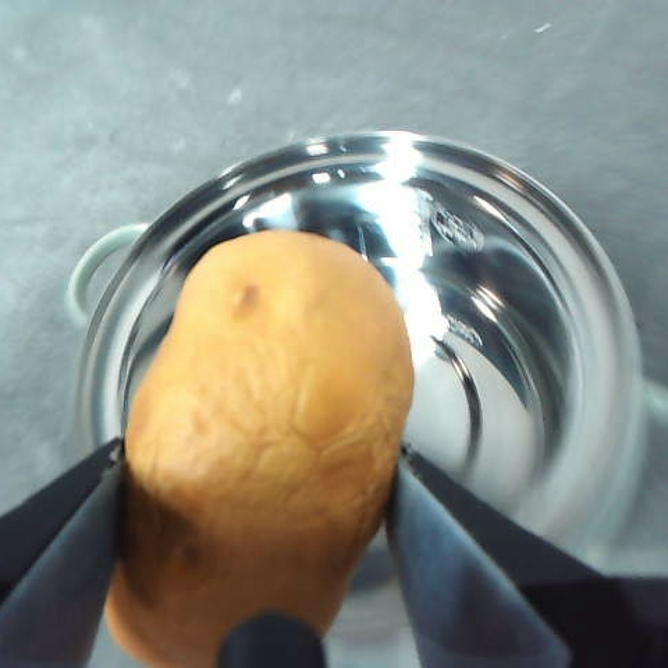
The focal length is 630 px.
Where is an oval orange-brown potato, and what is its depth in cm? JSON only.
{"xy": [273, 402], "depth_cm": 10.0}
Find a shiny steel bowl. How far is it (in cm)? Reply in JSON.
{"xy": [526, 409], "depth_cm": 30.7}
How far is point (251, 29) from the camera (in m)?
0.611
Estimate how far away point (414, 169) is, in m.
0.293
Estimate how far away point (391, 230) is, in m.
0.316
